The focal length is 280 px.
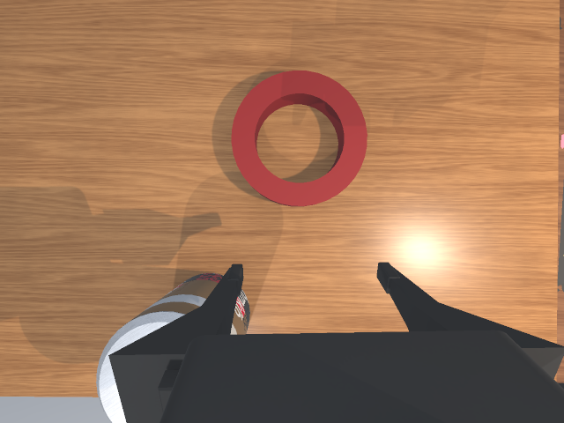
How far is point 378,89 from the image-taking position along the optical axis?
26.5cm

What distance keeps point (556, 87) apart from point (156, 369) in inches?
15.14

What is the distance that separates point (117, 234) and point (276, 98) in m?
0.189

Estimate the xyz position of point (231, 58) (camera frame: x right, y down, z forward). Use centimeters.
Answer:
(-4.7, -14.2, 26.4)

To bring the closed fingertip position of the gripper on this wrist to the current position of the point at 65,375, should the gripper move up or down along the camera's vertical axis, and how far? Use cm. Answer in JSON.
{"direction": "down", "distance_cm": 12.1}

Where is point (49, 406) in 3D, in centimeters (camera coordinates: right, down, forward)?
(-49.5, 41.6, 60.4)

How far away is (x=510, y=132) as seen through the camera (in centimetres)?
26.6

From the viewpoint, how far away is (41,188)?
260 mm

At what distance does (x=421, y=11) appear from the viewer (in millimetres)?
266

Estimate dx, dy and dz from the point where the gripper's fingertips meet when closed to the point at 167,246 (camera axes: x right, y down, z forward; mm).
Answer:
(-120, 3, 119)

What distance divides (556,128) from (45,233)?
0.486 meters

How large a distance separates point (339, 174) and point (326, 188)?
0.016m

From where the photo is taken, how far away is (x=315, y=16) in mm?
265

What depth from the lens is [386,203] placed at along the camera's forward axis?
0.264 m

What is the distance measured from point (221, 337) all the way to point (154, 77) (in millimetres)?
272

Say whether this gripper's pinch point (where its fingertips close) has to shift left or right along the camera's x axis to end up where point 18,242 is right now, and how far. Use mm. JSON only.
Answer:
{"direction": "left", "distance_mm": 256}

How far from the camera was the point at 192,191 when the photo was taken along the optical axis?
0.860 feet

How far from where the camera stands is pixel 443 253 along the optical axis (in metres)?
0.265

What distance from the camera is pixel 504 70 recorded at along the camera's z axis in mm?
267

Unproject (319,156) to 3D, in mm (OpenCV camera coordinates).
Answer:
(35, -51, 264)

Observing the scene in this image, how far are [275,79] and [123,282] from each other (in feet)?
0.743

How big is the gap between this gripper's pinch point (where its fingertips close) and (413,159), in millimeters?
182
